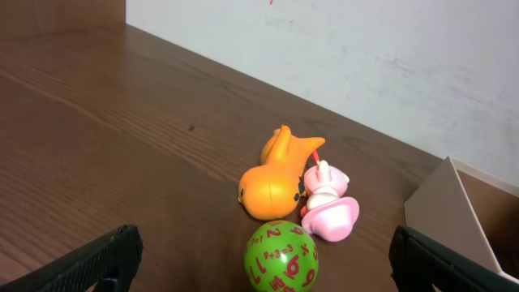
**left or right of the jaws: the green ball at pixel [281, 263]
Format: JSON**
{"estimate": "right"}

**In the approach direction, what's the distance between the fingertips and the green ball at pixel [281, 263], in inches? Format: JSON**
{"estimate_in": 3.1}

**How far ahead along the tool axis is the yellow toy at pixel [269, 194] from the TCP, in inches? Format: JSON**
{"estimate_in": 6.1}

